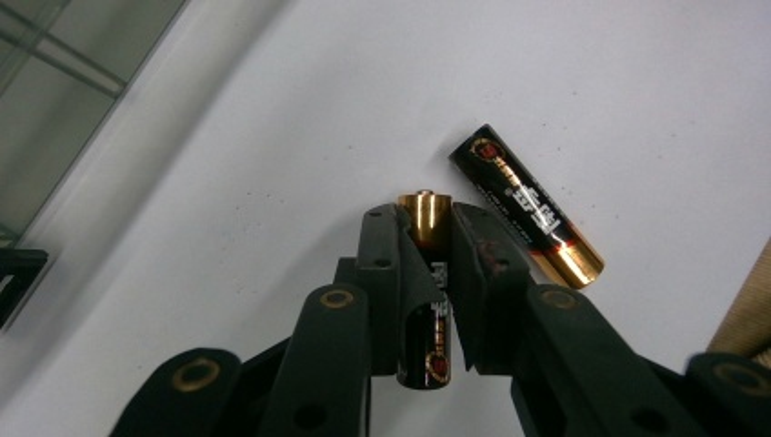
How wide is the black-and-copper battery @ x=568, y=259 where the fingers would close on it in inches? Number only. 0.5
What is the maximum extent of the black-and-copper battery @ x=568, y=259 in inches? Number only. 1.9
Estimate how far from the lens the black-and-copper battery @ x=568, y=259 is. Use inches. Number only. 4.0
